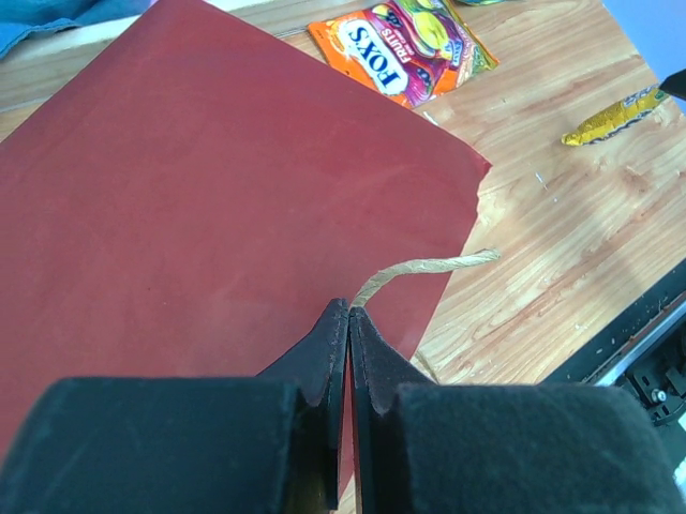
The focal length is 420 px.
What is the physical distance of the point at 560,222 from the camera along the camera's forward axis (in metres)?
0.48

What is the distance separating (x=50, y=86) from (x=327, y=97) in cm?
26.3

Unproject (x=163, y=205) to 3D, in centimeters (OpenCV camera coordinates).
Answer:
(-9.3, -2.8, 20.8)

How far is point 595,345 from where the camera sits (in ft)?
1.48

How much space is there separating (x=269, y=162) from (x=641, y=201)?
50.4 cm

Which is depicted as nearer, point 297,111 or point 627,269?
point 297,111

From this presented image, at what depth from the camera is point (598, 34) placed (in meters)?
0.58

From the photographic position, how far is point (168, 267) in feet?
0.65

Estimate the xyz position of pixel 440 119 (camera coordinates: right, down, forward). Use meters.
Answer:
(0.102, -0.160, 0.472)

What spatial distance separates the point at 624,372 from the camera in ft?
1.46

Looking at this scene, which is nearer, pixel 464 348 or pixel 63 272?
pixel 63 272

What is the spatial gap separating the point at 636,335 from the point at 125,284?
1.686 feet

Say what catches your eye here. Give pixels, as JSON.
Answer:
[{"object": "twine handle", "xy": [423, 270]}]

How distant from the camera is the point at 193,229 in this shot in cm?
20.5

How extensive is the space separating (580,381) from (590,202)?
21.1 cm

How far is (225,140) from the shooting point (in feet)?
0.75

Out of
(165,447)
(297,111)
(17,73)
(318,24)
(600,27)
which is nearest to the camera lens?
(165,447)

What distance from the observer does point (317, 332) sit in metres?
0.11
